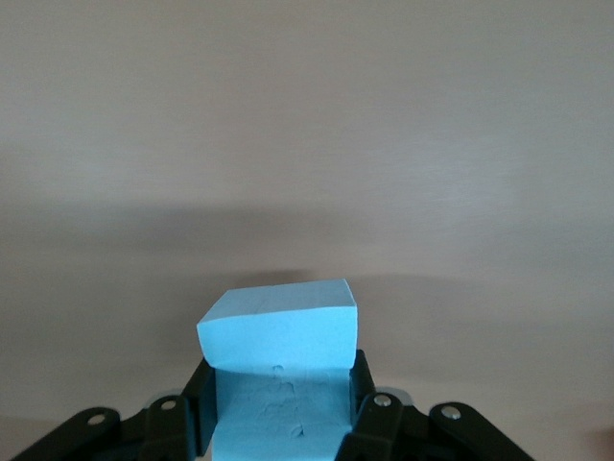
From the lens, the point at 554,149 is about 235 mm away.
The direct distance between the point at 554,149 and the point at 151,247 works out to 272 mm.
The estimated distance from the point at 35,430 to the point at 555,410 is 363 mm.
Looking through the camera, the point at 220,137 is about 244 mm away.
In this photo, of the point at 266,412 and the point at 151,247, the more distant one is the point at 151,247.
From the lens, the point at 50,45 is about 244 mm away.
